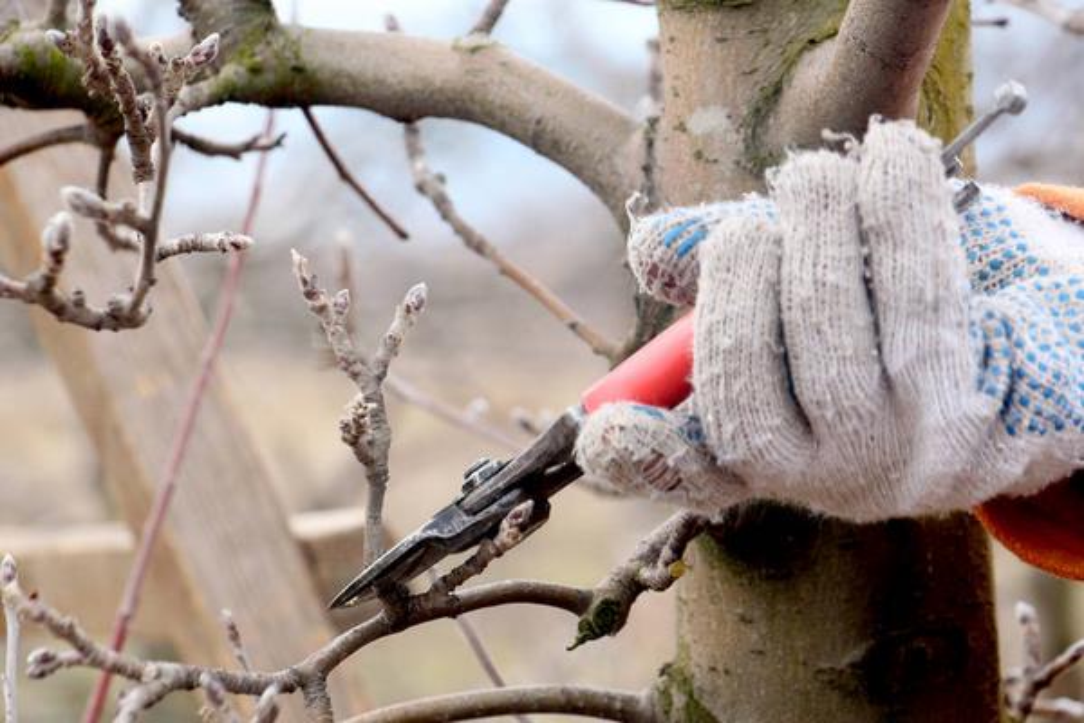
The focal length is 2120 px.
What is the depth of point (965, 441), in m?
0.46
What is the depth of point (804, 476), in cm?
47.1
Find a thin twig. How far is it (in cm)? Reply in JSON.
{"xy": [295, 673], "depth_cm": 51.9}
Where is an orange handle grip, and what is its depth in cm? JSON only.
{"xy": [649, 373], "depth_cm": 48.1}
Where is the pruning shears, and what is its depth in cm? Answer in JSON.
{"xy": [557, 441], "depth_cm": 48.8}
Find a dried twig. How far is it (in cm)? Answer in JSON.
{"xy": [369, 389], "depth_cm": 51.3}
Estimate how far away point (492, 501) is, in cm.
49.9
